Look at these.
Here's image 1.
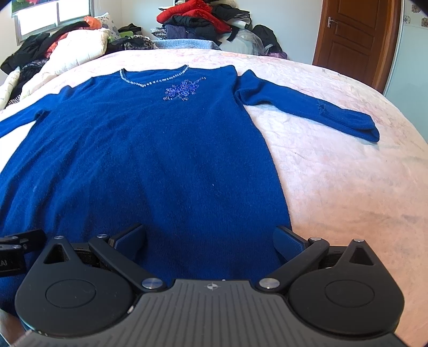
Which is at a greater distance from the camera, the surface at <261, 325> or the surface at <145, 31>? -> The surface at <145, 31>
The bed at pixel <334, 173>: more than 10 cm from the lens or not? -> Yes
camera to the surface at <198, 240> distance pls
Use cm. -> 12.7 cm
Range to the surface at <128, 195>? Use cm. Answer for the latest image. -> 14.9 cm
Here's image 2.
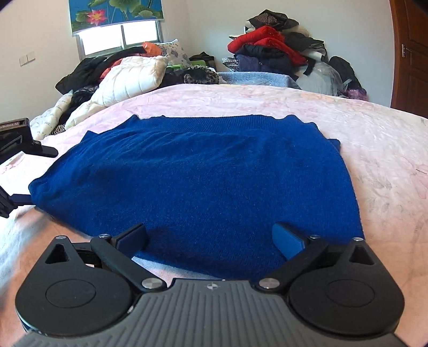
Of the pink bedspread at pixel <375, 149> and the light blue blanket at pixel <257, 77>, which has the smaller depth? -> The pink bedspread
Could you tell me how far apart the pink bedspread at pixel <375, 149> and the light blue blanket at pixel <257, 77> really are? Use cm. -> 69.5 cm
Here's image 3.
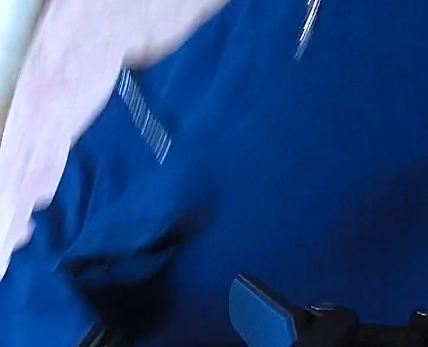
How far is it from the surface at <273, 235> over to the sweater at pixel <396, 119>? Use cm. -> 6.6 cm
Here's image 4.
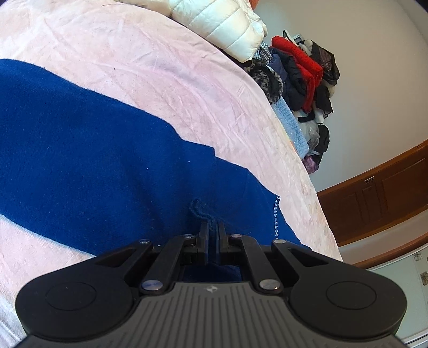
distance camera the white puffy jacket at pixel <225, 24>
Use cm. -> 39.5 cm
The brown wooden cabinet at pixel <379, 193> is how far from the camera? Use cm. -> 182.8 cm
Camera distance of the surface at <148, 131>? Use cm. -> 17.5 cm
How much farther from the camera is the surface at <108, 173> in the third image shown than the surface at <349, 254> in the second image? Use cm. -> 26.6 cm
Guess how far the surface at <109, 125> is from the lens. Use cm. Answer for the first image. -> 22.4 cm
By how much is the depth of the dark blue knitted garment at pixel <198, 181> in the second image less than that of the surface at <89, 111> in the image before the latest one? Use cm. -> 21.8 cm
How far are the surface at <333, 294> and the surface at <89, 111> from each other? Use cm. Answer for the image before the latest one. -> 30.0 cm
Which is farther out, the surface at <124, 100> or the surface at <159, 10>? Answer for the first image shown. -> The surface at <159, 10>
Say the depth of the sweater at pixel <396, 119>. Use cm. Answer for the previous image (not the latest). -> 15.8 cm
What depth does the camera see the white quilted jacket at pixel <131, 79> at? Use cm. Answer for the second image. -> 65.7 cm
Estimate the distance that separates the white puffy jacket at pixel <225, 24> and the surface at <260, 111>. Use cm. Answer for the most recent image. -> 24.9 cm
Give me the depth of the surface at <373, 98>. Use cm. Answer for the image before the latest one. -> 16.7 cm
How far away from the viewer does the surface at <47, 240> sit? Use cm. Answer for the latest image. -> 8.8 cm
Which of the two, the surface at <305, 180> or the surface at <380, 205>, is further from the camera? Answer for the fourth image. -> The surface at <380, 205>
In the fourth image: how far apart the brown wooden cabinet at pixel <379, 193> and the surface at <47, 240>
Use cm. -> 279.8 cm
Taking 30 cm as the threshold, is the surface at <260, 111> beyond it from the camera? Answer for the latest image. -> Yes
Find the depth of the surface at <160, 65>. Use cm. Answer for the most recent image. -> 23.9 cm
